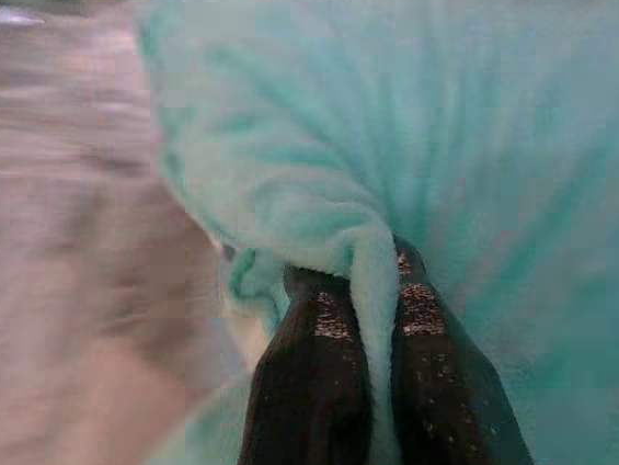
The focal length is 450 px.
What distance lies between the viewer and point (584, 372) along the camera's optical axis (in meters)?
0.09

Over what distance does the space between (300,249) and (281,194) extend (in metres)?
0.02

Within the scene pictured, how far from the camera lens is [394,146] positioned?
119 mm

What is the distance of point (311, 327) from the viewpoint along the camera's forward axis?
0.209 feet

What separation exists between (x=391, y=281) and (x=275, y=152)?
0.05m

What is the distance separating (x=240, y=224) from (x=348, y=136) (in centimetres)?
4.1

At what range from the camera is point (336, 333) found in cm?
6.2

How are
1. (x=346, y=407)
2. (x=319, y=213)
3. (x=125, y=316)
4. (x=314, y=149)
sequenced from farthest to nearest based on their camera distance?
1. (x=125, y=316)
2. (x=314, y=149)
3. (x=319, y=213)
4. (x=346, y=407)

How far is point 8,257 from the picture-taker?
982 millimetres

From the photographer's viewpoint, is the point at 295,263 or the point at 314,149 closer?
the point at 295,263

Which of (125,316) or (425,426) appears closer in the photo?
(425,426)

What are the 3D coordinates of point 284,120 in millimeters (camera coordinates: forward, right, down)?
(117, -6, -29)

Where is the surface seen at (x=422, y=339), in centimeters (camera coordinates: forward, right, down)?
(6.3, 1.6, 1.5)

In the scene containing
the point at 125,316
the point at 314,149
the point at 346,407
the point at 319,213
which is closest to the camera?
the point at 346,407

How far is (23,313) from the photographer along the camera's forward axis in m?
0.92

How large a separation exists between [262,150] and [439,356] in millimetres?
67

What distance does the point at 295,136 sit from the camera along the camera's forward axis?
0.367 feet

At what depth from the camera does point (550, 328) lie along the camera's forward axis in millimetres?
92

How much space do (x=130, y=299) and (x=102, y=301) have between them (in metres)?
0.06

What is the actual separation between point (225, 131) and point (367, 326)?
7.5 cm

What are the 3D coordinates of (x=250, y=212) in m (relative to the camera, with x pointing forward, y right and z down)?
(0.094, -0.012, -0.004)

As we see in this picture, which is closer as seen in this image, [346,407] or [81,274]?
[346,407]

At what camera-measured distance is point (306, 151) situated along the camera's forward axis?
0.11 metres
